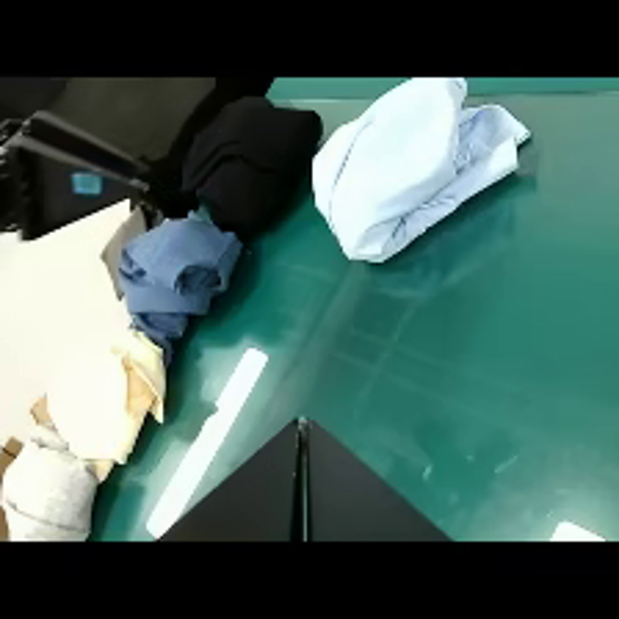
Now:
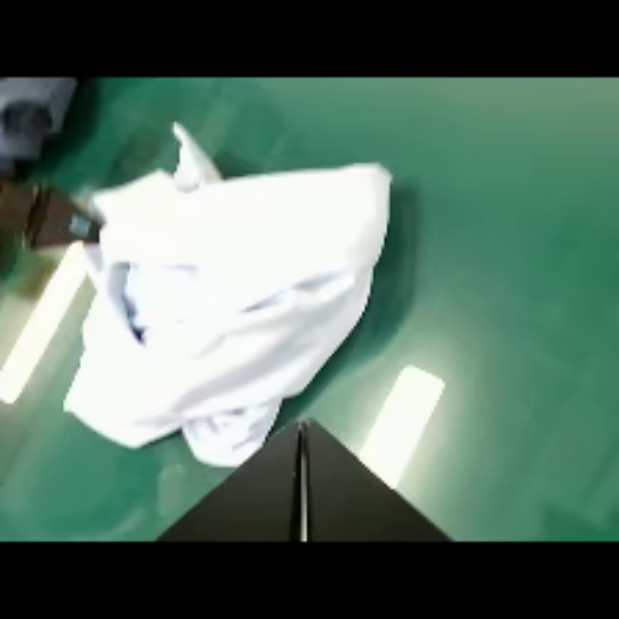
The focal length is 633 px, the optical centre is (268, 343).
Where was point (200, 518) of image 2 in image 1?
on the gripper
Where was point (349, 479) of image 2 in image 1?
on the gripper
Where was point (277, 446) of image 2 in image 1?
on the gripper
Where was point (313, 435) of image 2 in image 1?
on the gripper
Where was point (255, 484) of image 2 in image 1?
on the gripper
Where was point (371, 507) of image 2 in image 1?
on the gripper
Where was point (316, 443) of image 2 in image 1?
on the gripper
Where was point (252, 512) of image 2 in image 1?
on the gripper
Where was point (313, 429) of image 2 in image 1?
on the gripper
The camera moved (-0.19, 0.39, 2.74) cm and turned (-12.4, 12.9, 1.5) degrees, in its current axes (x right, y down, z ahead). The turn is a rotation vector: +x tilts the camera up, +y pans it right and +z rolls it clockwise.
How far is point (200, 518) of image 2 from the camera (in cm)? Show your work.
In image 1: it moves with the camera, so can't triangulate
Depth ≈ 11.2 cm
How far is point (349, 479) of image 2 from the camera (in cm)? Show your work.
In image 1: it moves with the camera, so can't triangulate
Depth ≈ 12.7 cm
